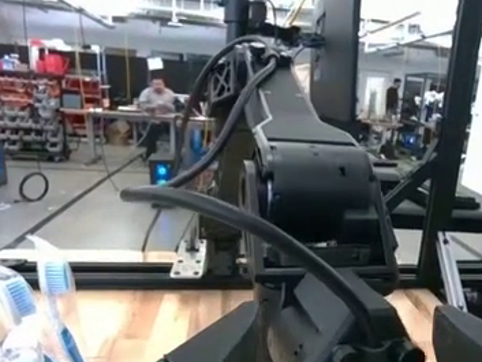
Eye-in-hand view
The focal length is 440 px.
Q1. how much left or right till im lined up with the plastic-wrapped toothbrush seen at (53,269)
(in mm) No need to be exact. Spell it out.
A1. left one hundred eighty-five millimetres

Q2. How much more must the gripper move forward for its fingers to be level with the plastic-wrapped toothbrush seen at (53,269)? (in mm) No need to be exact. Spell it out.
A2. one hundred eighty millimetres

